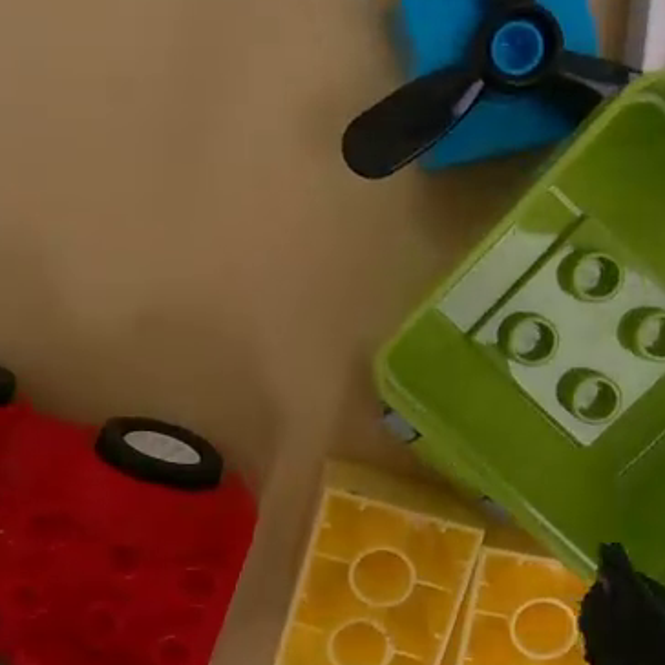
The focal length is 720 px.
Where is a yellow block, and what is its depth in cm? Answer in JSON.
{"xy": [391, 552], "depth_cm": 14.4}
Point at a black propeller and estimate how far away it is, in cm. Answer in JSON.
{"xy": [517, 53], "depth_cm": 12.4}
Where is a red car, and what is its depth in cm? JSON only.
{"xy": [99, 543], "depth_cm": 14.0}
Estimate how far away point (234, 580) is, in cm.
14.3
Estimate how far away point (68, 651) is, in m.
0.139
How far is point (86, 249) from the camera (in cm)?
16.2
